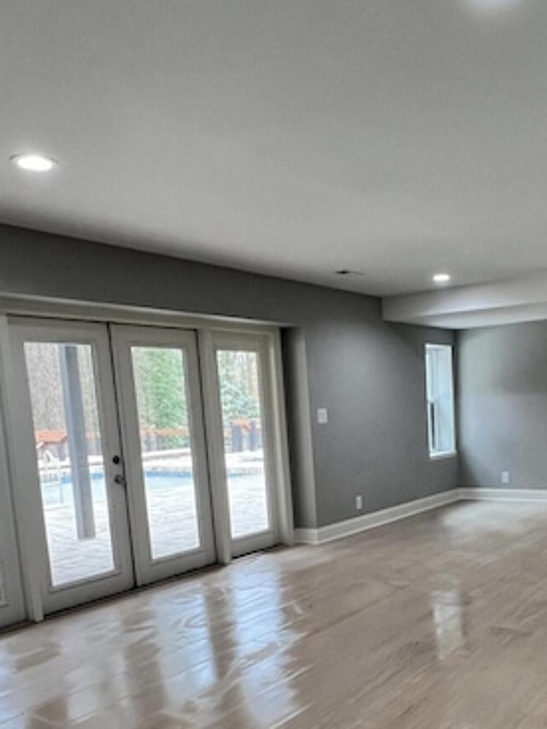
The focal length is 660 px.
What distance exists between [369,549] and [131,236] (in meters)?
3.18

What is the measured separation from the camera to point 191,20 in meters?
2.27

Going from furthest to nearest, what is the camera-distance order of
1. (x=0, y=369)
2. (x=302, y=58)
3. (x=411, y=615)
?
(x=0, y=369) → (x=411, y=615) → (x=302, y=58)

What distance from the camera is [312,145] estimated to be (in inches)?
126

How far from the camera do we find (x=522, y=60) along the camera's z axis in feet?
7.79

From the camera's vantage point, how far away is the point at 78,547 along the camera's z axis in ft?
16.2

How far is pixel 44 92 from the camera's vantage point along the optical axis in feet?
9.02

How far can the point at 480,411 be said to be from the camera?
8.12 meters

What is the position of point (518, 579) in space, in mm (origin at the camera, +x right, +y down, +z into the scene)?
(1782, 1572, 4380)

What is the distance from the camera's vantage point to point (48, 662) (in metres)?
3.73

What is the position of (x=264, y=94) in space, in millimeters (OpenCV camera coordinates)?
(11, -945, 2716)

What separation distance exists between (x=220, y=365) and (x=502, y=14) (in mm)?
4267

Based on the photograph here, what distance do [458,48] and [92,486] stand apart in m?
3.85

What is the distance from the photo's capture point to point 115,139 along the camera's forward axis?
10.5 feet

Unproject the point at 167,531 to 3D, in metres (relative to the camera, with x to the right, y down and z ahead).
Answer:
(-0.83, 1.43, 5.52)

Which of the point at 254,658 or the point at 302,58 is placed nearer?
the point at 302,58

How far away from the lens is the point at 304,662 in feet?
10.7

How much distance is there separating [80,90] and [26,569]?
3150 mm

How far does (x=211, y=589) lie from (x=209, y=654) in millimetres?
1444

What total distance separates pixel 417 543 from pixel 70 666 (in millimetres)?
3306

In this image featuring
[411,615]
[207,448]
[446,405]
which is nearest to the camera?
[411,615]

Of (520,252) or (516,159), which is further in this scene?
(520,252)

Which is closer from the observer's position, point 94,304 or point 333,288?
point 94,304
